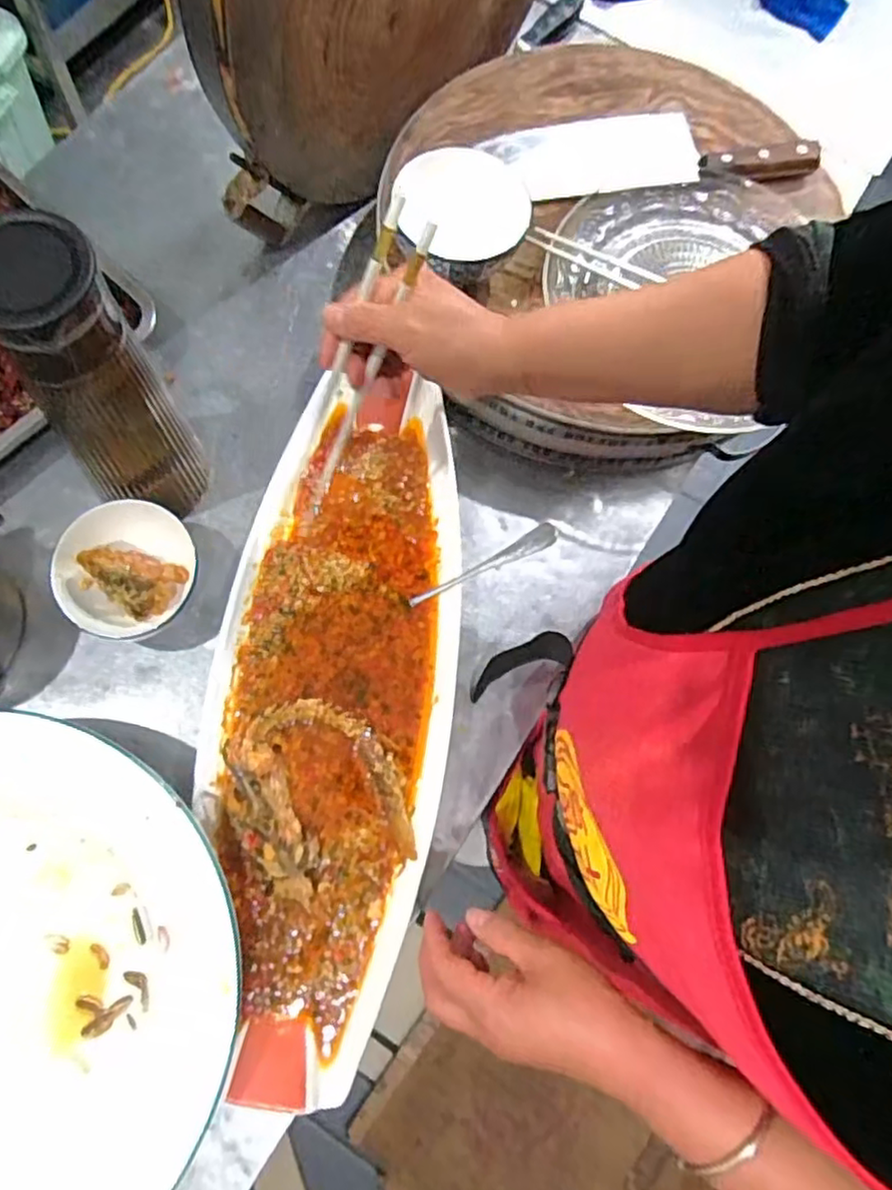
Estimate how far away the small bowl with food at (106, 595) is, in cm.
59.4
